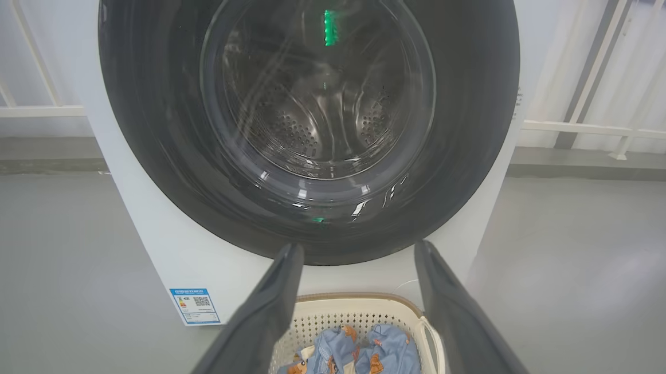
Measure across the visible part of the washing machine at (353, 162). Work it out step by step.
True span ≈ 58.1 cm
Edge pixels: (107, 162), (508, 162)
Span in pixels = 508 − 107 = 401 px
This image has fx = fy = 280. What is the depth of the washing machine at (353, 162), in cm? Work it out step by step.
Depth = focal length × true span ÷ span in pixels = 280 × 58.1 ÷ 401 = 40.6 cm
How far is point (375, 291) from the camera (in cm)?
57.1
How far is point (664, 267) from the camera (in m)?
0.83
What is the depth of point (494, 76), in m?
0.33
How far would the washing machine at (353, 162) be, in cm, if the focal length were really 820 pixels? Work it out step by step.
Depth = focal length × true span ÷ span in pixels = 820 × 58.1 ÷ 401 = 118.8 cm
